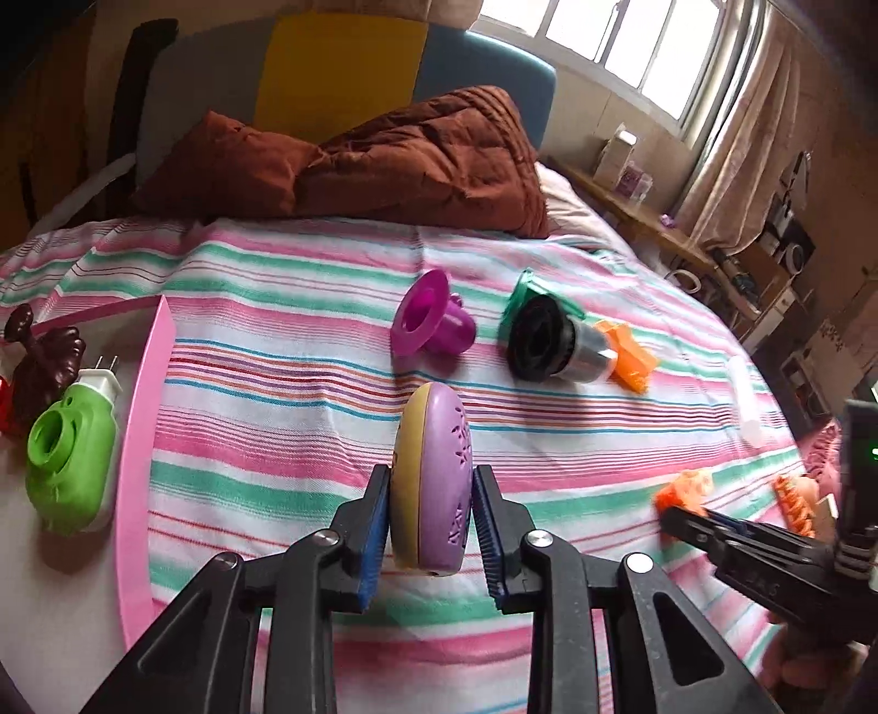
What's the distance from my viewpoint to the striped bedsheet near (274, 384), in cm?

16.6 centimetres, roughly.

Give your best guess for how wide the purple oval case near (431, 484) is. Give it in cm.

It measures about 2.4 centimetres.

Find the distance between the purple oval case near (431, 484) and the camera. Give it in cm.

Estimated at 9.1 centimetres.

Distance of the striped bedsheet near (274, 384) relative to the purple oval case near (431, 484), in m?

Around 0.116 metres.

